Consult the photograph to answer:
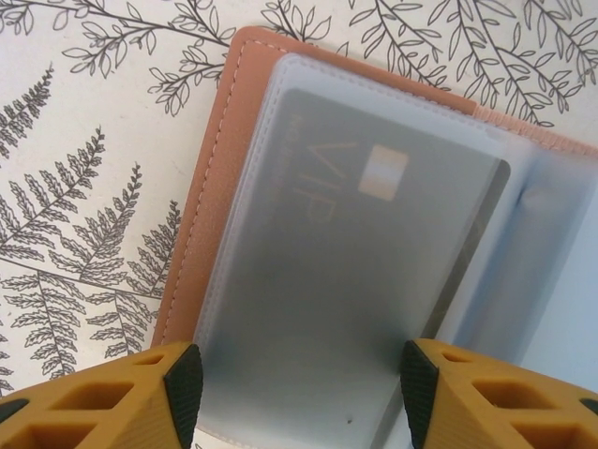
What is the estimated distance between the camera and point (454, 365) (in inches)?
2.99

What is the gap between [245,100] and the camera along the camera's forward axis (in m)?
0.09

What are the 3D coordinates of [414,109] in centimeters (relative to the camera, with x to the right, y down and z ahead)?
(2.8, -2.8, 9.0)

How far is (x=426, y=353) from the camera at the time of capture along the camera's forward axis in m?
0.08

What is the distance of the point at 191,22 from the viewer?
0.09 metres

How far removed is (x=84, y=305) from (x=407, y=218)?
0.295 ft

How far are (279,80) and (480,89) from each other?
49 mm

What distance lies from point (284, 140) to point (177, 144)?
2.7 cm

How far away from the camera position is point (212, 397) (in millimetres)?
99

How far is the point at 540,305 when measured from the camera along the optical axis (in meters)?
0.10

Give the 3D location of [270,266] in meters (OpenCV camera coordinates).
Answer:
(-0.007, 0.010, 0.092)

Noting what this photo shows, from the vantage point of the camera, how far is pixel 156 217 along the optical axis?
0.317 feet

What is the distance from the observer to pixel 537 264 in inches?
3.77

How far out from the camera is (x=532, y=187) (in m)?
0.09

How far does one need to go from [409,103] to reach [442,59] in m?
0.01

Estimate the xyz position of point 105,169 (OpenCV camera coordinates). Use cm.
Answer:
(-5.0, -1.4, 9.4)

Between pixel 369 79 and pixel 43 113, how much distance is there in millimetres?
82
